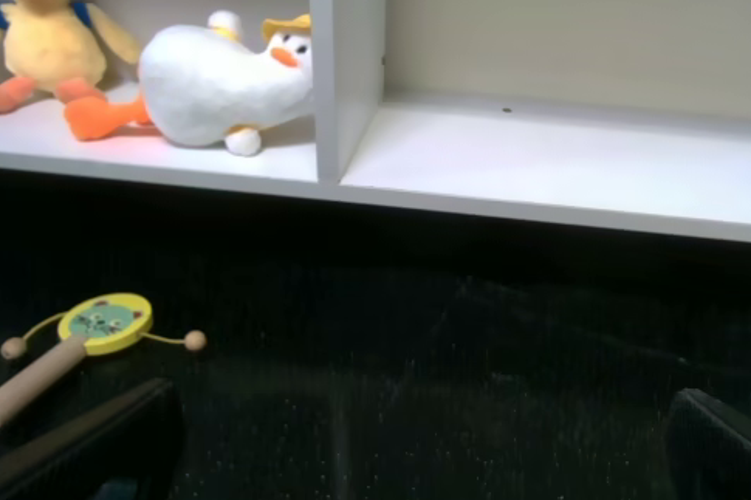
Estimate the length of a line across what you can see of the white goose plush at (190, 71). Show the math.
Real size: about 7.6 cm
Edges: (187, 145), (192, 26)
Size in the image = sqrt((192 - 187)^2 + (145 - 26)^2) = 119 px
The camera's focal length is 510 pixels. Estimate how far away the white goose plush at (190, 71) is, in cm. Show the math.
Distance = focal length * real size / size in the image = 510 * 7.6 / 119 = 32.6 cm
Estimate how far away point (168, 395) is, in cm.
9.1
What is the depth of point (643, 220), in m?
0.306
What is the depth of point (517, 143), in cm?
38.4
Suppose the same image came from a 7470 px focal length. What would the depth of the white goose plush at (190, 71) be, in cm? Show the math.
Distance = focal length * real size / size in the image = 7470 * 7.6 / 119 = 477.1 cm
